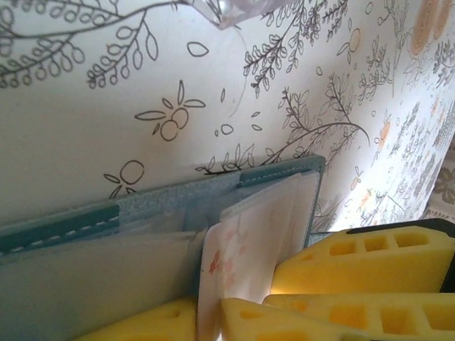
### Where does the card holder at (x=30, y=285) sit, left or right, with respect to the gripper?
I'm going with left.

